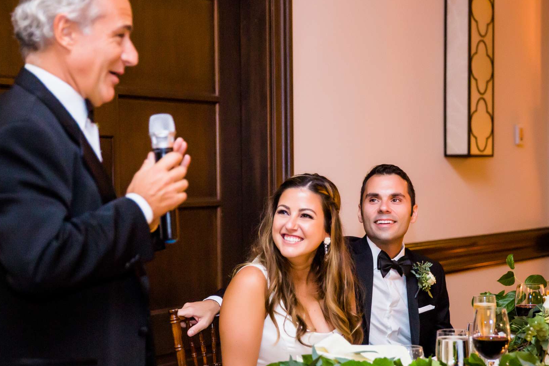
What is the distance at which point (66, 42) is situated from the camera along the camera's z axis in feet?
4.66

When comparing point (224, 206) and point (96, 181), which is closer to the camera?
point (96, 181)

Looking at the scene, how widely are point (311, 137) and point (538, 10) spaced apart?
8.68 ft

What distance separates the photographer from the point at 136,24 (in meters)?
2.95

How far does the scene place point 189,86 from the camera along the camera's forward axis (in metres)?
3.18

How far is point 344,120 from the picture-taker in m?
3.67

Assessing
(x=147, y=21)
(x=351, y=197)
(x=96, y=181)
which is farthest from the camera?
(x=351, y=197)

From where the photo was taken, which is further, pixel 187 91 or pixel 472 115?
pixel 472 115

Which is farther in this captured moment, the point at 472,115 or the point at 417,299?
the point at 472,115

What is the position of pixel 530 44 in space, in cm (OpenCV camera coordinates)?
(170, -92, 525)

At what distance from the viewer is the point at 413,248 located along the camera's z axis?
4.02 meters

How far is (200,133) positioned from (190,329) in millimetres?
1103

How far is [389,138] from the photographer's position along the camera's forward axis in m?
3.98

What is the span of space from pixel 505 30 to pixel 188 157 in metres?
3.91

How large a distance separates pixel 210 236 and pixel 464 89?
72.2 inches

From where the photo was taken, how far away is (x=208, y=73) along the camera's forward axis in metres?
3.27

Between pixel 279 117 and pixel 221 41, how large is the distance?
41 cm

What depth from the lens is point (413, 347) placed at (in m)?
1.88

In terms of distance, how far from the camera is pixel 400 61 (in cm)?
407

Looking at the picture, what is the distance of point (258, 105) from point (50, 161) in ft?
6.64

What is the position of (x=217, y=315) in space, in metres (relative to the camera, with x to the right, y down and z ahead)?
(-0.18, 0.42, 2.47)

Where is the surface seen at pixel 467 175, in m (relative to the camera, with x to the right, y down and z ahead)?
(1.13, -0.05, 4.59)

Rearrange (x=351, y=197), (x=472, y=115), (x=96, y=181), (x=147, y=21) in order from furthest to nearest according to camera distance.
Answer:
1. (x=472, y=115)
2. (x=351, y=197)
3. (x=147, y=21)
4. (x=96, y=181)
